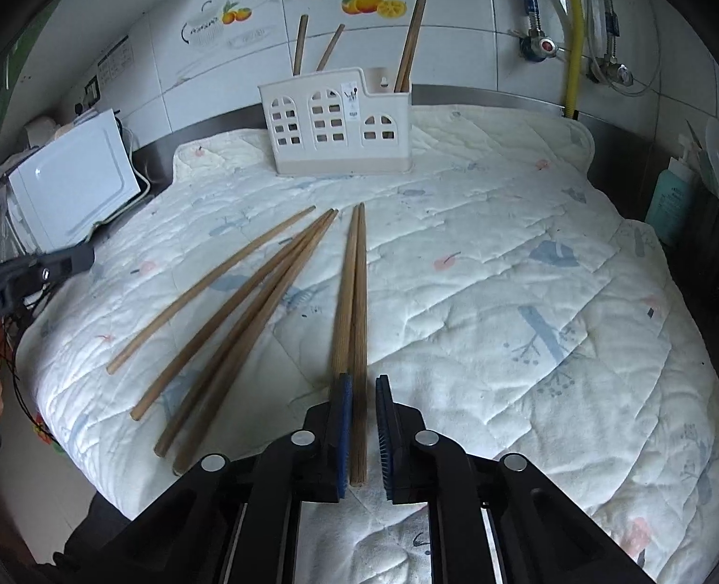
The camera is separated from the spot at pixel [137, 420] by 12.2 cm.
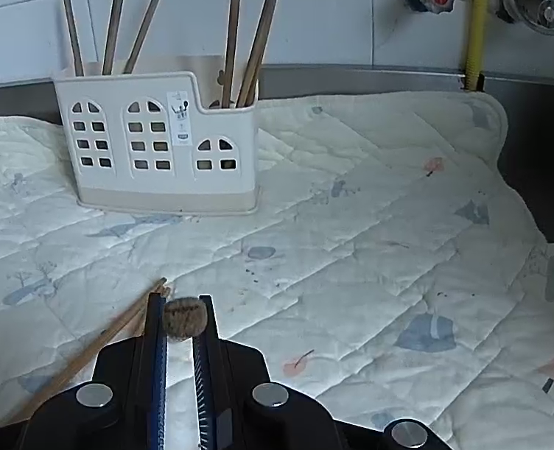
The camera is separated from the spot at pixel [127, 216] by 43.2 cm.
